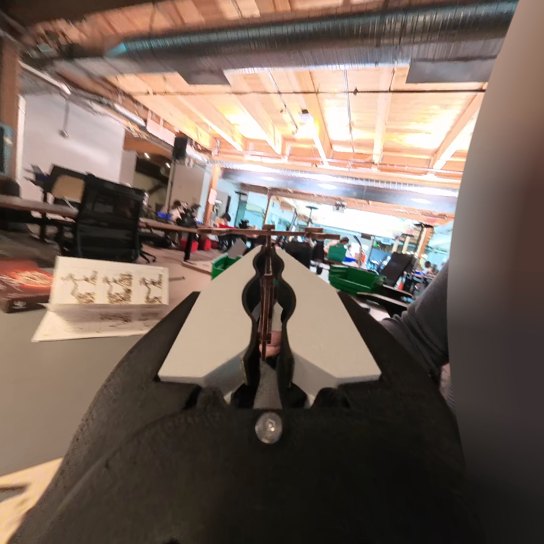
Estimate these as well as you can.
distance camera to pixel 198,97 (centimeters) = 469
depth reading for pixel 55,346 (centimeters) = 27
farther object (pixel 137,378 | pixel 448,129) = pixel 448,129
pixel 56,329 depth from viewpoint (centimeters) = 30
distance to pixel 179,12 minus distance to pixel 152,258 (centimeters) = -112
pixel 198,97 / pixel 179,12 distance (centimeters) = 205
